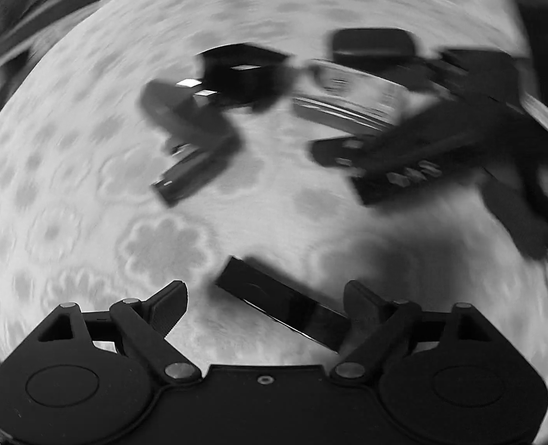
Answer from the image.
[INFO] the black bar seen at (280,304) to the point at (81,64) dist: 50 cm
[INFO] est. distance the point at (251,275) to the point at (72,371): 11 cm
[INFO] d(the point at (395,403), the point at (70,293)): 22 cm
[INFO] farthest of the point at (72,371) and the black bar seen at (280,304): The black bar seen at (280,304)
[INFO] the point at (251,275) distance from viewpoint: 16 cm
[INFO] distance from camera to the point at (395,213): 18 cm
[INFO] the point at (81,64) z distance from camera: 36 cm
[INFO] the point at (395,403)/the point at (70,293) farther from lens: The point at (70,293)
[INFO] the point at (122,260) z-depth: 19 cm
